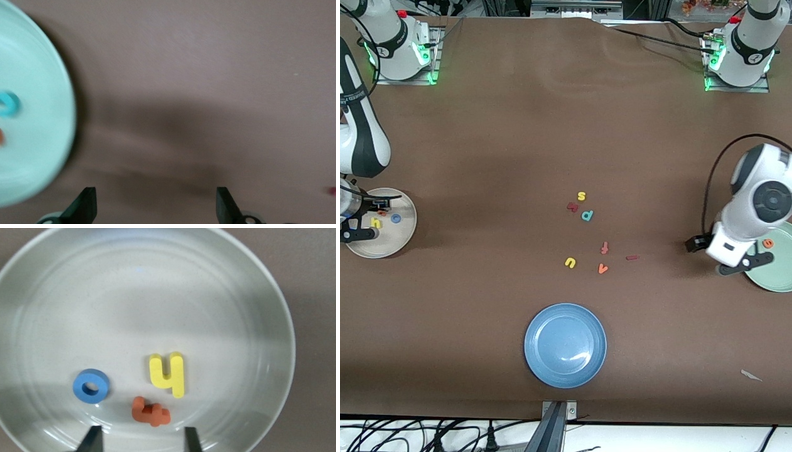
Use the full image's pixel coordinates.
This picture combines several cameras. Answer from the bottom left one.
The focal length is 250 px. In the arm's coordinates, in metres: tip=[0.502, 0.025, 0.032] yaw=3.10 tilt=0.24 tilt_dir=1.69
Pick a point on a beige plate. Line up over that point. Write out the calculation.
Beige plate: pixel (37, 301)
Spot straight below the gripper: (145, 417)
Offset right in the picture ≈ -0.065 m
Offset up in the picture ≈ 0.086 m
Picture right, in the arm's axes = (cos(yaw), sin(yaw)) = (cos(3.10), sin(3.10)) = (-0.999, 0.042)
Picture up, in the arm's axes = (-sin(yaw), cos(yaw)) = (-0.042, -0.999)
Move = offset right × picture right + offset up × picture up = -0.065 × (-0.999, 0.042) + 0.086 × (-0.042, -0.999) = (0.061, -0.089) m
Target = tip + move = (0.502, 0.025) + (0.061, -0.089) = (0.563, -0.064) m
Length of the move = √(0.061² + (-0.089)²) = 0.108 m
Lined up before the move (within 0.02 m)? 0.108 ≥ 0.02, so no
